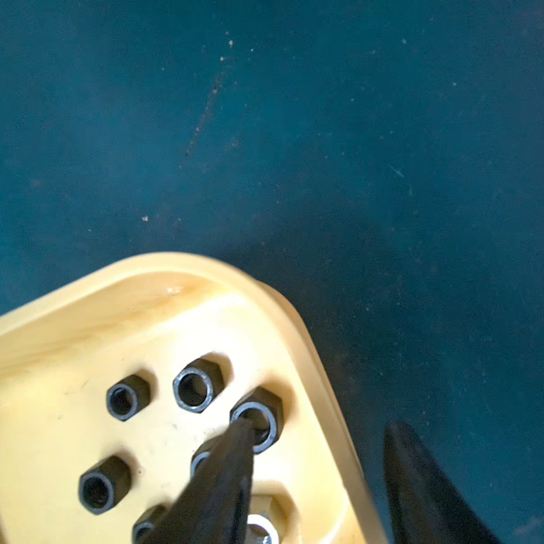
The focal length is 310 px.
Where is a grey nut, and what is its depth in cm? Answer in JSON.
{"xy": [259, 406], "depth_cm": 14.4}
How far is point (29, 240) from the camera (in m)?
0.18
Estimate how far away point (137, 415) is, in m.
0.17
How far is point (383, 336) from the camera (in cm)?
15.7
